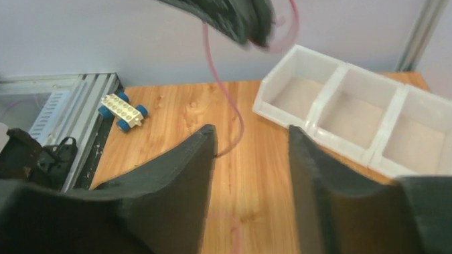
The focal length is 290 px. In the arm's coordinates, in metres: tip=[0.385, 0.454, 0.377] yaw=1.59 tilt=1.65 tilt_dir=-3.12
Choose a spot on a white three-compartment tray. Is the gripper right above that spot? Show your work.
White three-compartment tray: pixel (390, 125)
Where the gripper would land: (250, 132)
Gap right in the image ≈ 0.229 m
Gap up in the image ≈ 0.219 m
Image right, in the arm's axes = (cos(yaw), sin(yaw)) = (cos(1.59), sin(1.59)) = (-0.019, 1.000)
Image up, in the arm's axes = (-sin(yaw), cos(yaw)) = (-1.000, -0.019)
Move = gap right × image right + gap up × image up = 0.229 × (-0.019, 1.000) + 0.219 × (-1.000, -0.019) = (-0.223, 0.225) m
Target = tip + move = (0.385, 0.454) + (-0.223, 0.225) = (0.162, 0.679) m
Length of the move = √((-0.223)² + 0.225²) = 0.317 m
Lined up (within 0.02 m)? 0.317 ≥ 0.02, so no
